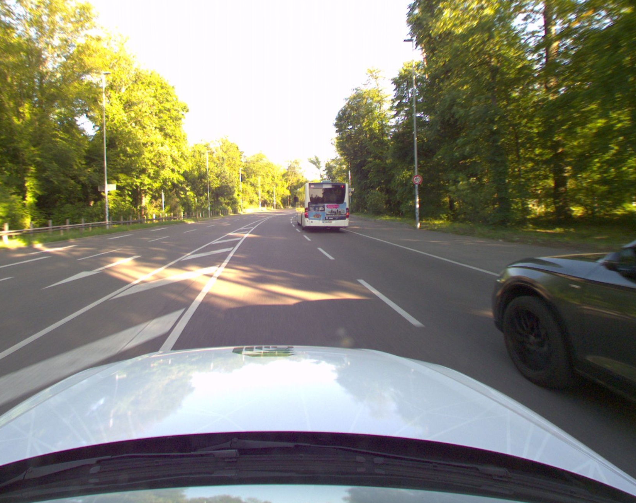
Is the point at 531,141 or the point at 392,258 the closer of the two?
the point at 392,258

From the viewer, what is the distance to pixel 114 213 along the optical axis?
29.5m

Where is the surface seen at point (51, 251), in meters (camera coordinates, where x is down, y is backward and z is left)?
(0.09, -13.50, 10.58)

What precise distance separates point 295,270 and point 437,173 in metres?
22.7

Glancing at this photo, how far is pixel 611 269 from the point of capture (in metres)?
3.17

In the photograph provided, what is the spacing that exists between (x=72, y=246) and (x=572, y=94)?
2149 centimetres

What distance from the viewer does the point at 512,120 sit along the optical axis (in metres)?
23.8

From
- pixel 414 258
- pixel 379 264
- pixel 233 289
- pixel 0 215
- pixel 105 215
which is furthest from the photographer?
pixel 105 215

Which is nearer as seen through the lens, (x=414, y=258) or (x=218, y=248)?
(x=414, y=258)

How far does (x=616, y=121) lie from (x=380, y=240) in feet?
30.6

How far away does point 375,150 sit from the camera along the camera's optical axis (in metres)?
43.0

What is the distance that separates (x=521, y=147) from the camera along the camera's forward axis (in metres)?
22.0

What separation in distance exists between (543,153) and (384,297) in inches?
935

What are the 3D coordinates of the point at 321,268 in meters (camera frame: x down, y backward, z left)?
(0.40, -9.67, -0.02)

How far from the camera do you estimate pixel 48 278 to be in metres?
8.15

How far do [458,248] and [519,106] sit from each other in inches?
517

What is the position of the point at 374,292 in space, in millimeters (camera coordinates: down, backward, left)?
(699, -7279, -976)

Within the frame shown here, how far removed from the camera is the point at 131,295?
6.50 metres

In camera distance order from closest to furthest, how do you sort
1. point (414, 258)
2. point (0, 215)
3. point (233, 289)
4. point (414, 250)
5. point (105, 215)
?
point (233, 289) < point (414, 258) < point (414, 250) < point (0, 215) < point (105, 215)

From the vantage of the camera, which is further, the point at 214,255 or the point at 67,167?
the point at 67,167

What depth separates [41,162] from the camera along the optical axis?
69.3ft

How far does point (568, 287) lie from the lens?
10.6 ft

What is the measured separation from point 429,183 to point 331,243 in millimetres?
15464
